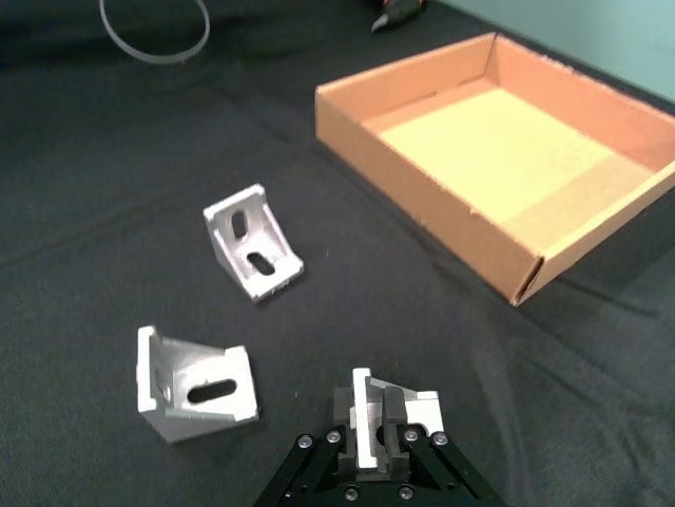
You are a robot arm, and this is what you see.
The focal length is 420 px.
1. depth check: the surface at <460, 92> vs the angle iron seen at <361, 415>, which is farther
The surface at <460, 92>
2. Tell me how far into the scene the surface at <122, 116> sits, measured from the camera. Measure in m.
0.338 m
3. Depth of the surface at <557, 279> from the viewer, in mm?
246 mm
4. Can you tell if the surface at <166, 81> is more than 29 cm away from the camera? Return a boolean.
True
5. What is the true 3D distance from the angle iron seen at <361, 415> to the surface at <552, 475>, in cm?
10.0 cm
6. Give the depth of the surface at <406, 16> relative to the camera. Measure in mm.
482 mm
